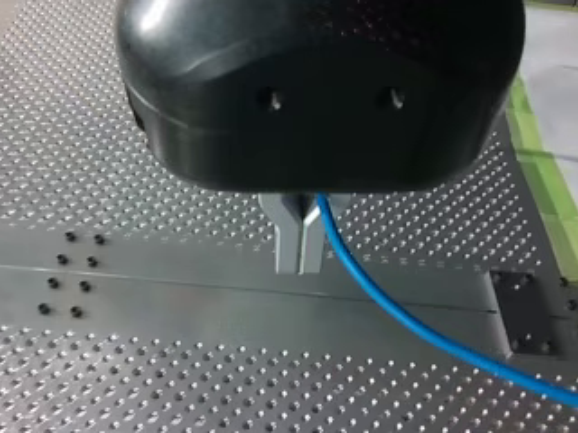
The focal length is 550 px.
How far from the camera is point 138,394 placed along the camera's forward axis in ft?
1.527

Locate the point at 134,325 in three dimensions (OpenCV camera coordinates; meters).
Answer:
(-0.145, 0.103, 0.508)

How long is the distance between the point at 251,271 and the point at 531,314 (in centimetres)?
28.7

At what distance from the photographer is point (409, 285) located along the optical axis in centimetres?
58.0

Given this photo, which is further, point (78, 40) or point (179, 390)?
point (78, 40)

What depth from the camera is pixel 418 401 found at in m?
0.494

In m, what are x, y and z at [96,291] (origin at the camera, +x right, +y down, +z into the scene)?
(-0.189, 0.073, 0.528)

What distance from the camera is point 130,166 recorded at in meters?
0.649

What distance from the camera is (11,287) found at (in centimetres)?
51.8

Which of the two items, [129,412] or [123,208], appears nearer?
[129,412]

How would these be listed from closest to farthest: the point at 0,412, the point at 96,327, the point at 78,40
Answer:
the point at 0,412
the point at 96,327
the point at 78,40

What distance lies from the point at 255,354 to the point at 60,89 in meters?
0.466

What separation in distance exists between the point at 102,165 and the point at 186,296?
215 mm

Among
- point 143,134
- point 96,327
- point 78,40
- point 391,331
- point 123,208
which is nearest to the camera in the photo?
point 96,327

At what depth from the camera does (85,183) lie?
0.623m

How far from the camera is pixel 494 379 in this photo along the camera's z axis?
1.700ft

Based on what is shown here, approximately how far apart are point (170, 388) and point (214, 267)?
5.41 inches

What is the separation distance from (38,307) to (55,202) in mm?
139

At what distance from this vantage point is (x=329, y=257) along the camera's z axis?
1.942ft

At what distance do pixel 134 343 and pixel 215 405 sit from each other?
0.096m

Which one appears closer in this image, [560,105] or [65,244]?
[65,244]

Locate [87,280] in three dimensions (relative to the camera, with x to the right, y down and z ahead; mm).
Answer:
(-200, 64, 535)

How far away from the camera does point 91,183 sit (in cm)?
62.3
